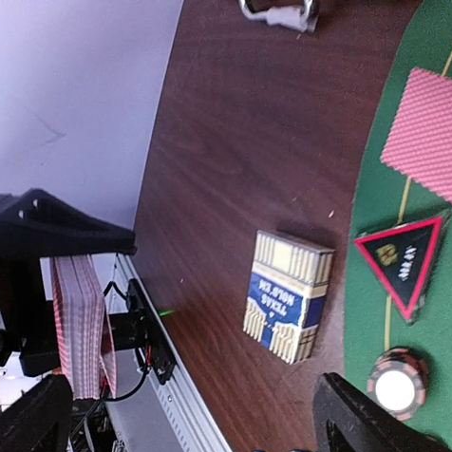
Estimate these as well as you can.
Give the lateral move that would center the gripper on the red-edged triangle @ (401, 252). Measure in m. Right by 0.119 m.
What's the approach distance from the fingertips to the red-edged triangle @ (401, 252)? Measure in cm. 7.3 cm.
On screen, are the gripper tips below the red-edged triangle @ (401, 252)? Yes.
